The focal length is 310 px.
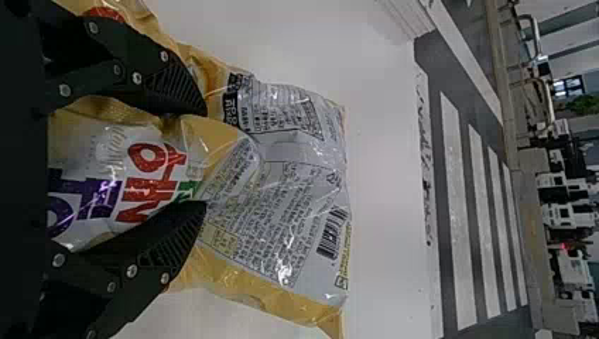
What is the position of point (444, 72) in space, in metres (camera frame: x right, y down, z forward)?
(1.534, -1.047, 3.346)

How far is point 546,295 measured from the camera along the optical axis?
5.509 m

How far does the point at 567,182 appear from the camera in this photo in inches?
301.11

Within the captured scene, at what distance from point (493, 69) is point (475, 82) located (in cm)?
189.5

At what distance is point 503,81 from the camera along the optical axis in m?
5.820

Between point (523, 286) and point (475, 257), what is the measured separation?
2.508 metres

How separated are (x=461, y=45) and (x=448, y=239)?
2853 millimetres

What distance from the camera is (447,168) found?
2940 mm

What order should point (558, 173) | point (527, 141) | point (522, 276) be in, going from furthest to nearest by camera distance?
point (558, 173)
point (527, 141)
point (522, 276)

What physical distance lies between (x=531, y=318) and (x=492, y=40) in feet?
16.702

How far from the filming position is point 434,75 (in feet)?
10.098

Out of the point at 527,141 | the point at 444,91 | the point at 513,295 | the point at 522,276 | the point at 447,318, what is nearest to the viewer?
the point at 447,318

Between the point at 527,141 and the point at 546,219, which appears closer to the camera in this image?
the point at 527,141

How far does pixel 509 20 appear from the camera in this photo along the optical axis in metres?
6.679

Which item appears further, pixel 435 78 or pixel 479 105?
pixel 479 105

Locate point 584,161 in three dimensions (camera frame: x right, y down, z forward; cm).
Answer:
(713.2, -16.4, 775.7)

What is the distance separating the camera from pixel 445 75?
3389 mm

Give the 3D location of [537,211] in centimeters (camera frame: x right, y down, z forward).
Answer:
(484.9, 89.6, 632.4)

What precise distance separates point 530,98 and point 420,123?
7.837 meters

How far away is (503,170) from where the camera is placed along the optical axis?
5022mm

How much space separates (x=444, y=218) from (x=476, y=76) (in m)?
3.000

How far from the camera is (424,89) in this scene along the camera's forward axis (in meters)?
2.804

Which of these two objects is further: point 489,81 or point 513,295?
point 489,81
